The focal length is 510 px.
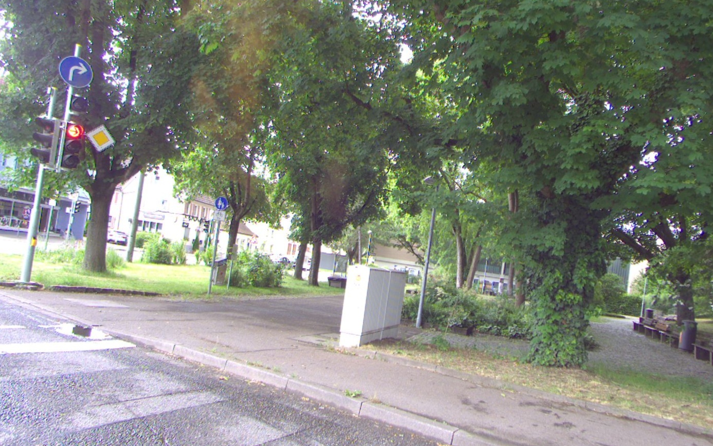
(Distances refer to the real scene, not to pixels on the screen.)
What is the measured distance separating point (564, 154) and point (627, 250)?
90.6ft

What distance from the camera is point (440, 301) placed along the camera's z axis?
52.3 ft

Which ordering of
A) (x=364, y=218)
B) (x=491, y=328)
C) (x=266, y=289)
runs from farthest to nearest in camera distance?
(x=364, y=218), (x=266, y=289), (x=491, y=328)

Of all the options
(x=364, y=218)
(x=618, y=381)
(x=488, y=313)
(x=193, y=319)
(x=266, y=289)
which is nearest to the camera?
(x=618, y=381)

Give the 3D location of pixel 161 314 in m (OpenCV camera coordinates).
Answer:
(-3.88, 1.77, 10.39)

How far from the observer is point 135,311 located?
33.1ft

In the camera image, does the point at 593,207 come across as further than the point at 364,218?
No

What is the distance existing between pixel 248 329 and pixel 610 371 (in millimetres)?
7044

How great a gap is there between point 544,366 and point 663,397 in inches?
69.3

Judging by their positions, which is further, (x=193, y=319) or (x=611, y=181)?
(x=193, y=319)

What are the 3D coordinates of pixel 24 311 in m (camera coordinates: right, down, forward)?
(-5.33, 1.39, 8.54)

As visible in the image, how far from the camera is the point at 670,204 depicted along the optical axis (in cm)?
747

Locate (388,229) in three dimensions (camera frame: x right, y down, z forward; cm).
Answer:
(384, 81, 5995)

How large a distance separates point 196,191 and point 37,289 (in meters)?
20.8

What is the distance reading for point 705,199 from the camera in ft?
19.6

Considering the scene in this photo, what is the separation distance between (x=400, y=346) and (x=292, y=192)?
15.3 metres

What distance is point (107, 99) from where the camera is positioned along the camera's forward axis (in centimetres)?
1534

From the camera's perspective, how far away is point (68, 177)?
1560cm

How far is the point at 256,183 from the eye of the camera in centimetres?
3143

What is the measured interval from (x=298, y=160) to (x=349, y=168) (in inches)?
85.0

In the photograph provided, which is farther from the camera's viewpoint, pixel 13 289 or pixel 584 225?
pixel 13 289

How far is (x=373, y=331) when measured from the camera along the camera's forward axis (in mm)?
8745

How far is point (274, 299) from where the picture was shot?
17.8 m
